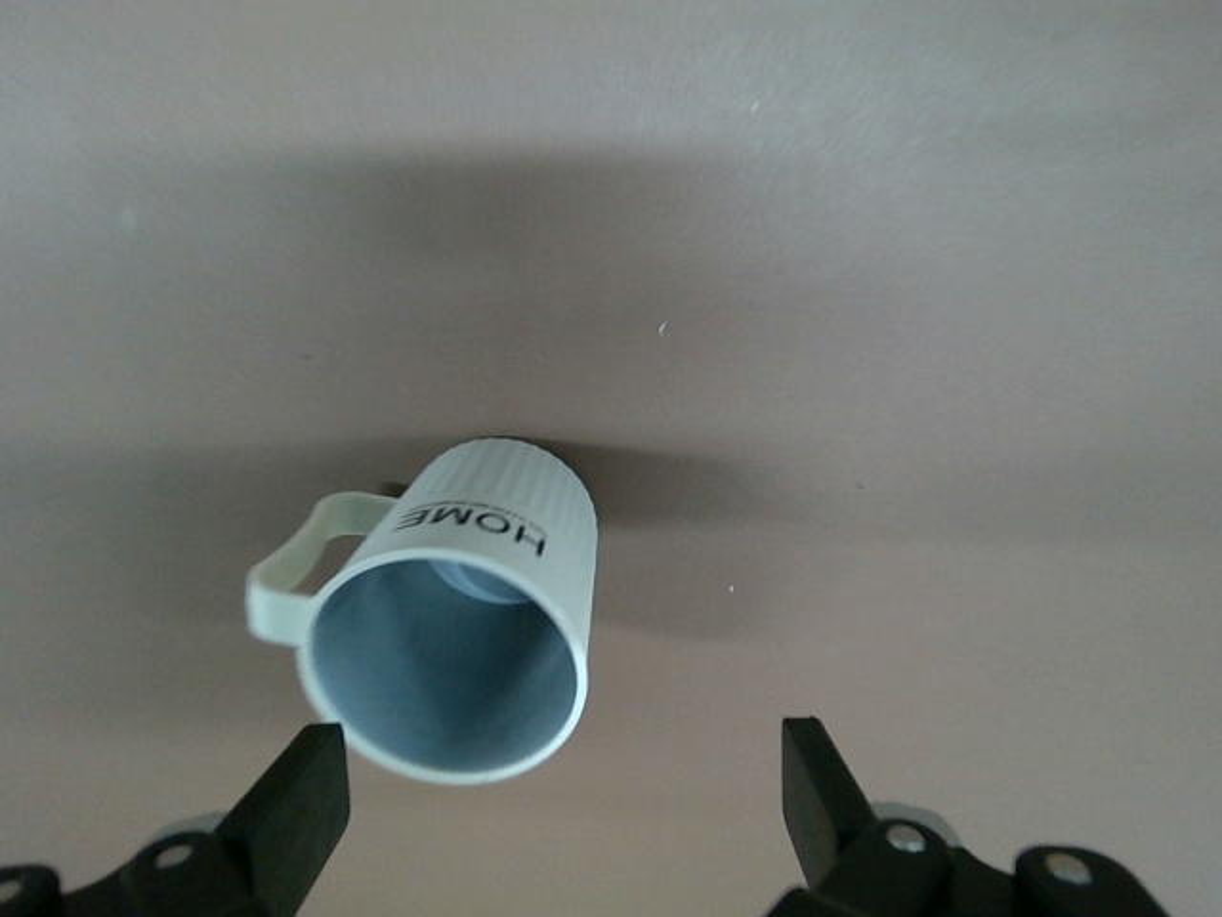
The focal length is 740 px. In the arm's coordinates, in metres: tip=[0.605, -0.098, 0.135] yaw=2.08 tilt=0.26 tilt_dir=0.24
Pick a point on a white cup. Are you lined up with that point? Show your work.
White cup: pixel (443, 644)
Going straight down, the gripper lands at: (608, 489)
Gap right in the image ≈ -0.061 m
Gap up in the image ≈ -0.050 m
Image right, in the arm's axes = (cos(yaw), sin(yaw)) = (cos(2.08), sin(2.08)) = (-0.487, 0.873)
Image up, in the arm's axes = (-sin(yaw), cos(yaw)) = (-0.873, -0.487)
Move = gap right · image right + gap up · image up = -0.061 · (-0.487, 0.873) + (-0.050) · (-0.873, -0.487) = (0.073, -0.029) m
Target = tip + move = (0.605, -0.098) + (0.073, -0.029) = (0.678, -0.127) m
Length of the move = √(0.073² + (-0.029)²) = 0.079 m
Lined up (within 0.02 m)? 0.079 ≥ 0.02, so no
